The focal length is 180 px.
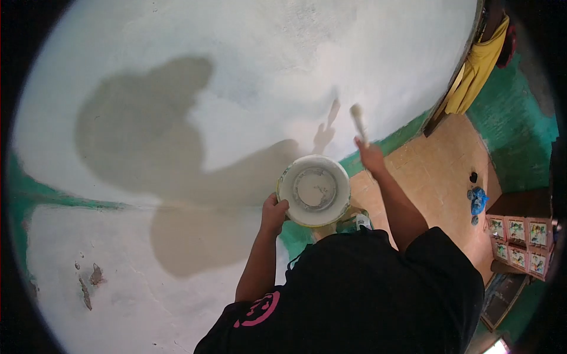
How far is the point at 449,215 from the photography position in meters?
1.522

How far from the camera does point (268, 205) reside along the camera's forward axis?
1.501 ft

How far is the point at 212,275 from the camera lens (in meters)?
0.670

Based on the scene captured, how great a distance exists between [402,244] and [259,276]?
38.0cm

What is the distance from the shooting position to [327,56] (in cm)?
34.0

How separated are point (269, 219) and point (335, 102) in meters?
0.421

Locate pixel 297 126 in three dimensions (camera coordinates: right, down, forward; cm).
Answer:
(3.7, -19.0, 58.9)

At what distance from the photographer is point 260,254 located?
423 millimetres

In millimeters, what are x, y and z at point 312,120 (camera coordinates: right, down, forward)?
(85, -212, 586)

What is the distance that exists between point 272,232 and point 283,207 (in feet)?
0.227

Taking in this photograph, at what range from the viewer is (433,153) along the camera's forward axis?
4.945 ft

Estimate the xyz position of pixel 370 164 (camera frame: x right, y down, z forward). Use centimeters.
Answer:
(22.0, -4.7, 44.3)

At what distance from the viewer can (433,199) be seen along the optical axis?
1.525 m

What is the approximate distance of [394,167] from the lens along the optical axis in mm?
1743

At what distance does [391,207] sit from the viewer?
1.357 ft
